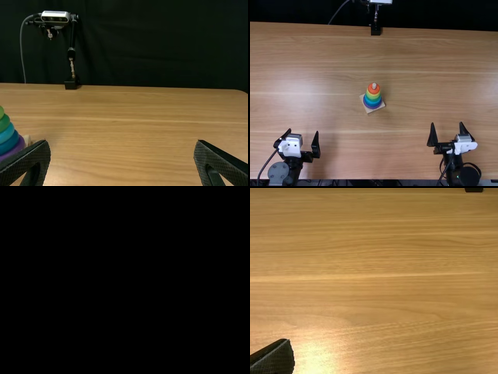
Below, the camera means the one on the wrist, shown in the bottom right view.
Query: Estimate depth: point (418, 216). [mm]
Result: 441
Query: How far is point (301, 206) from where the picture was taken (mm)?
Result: 472
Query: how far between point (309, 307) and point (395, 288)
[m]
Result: 0.110
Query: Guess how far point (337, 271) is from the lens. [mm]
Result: 323
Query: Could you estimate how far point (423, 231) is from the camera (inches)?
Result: 15.8
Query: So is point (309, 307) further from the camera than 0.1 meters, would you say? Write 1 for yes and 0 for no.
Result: 1
